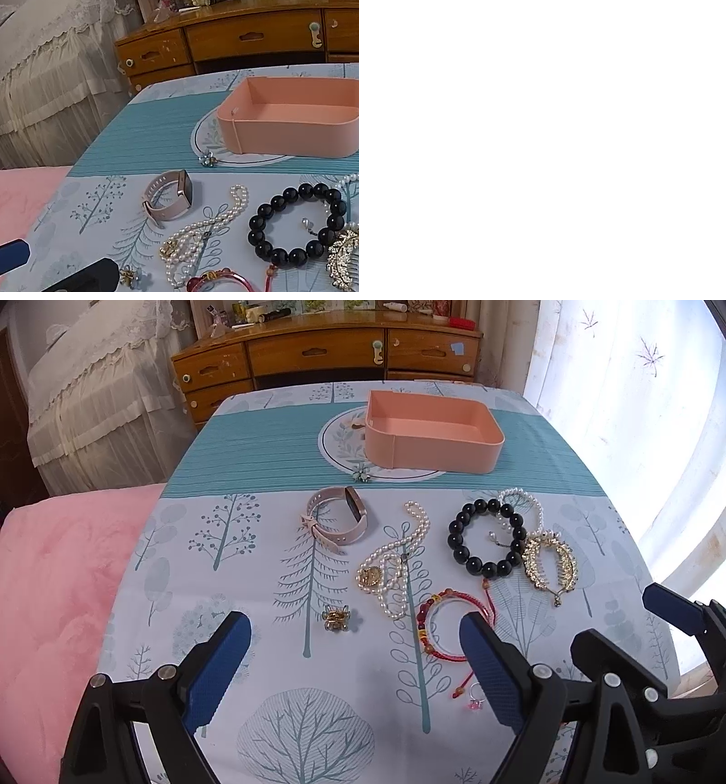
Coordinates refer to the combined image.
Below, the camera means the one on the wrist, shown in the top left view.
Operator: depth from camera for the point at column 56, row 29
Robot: 1.401 metres
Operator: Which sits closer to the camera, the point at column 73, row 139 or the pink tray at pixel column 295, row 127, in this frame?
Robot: The pink tray at pixel column 295, row 127
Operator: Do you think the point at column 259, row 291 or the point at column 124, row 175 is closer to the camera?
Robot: The point at column 259, row 291
